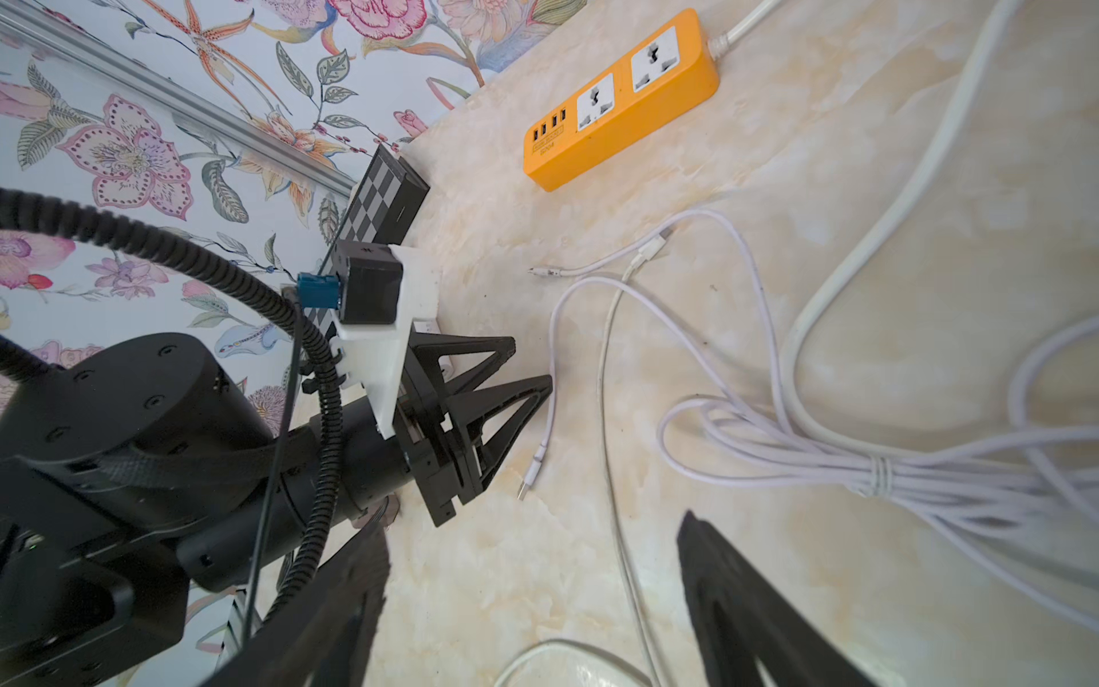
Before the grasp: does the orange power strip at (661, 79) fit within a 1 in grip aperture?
no
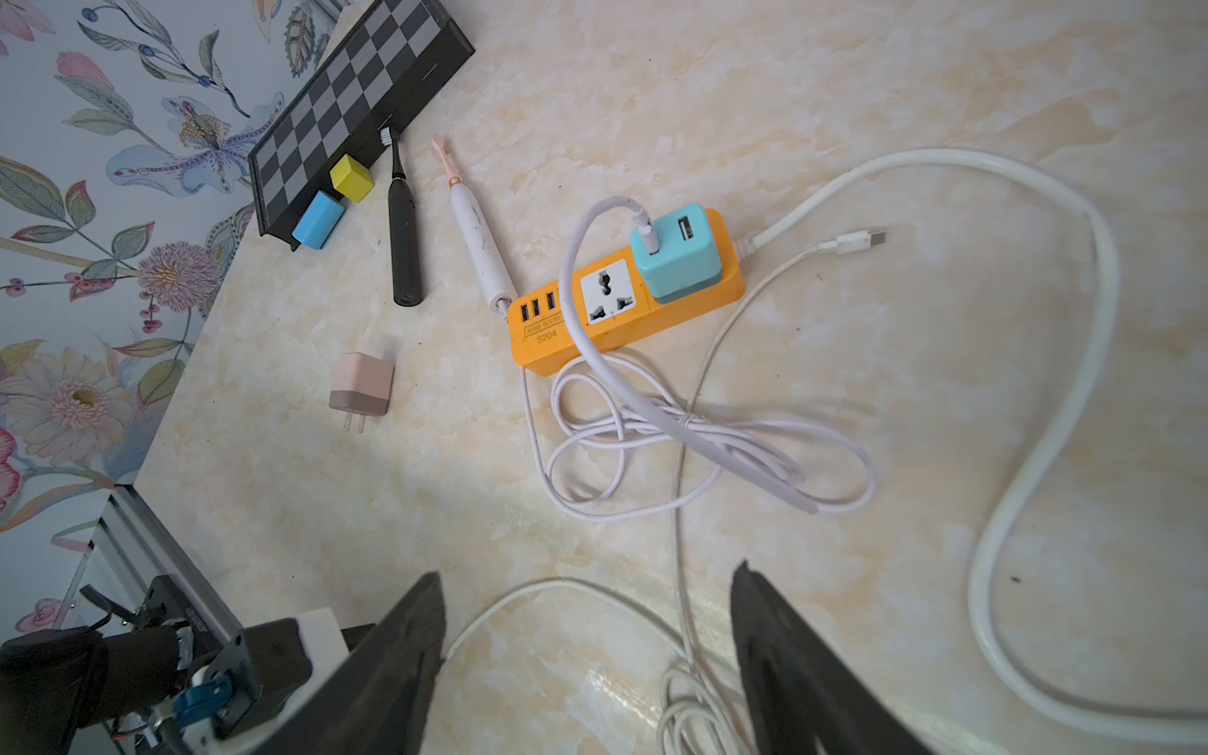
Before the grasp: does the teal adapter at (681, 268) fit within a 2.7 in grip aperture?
yes
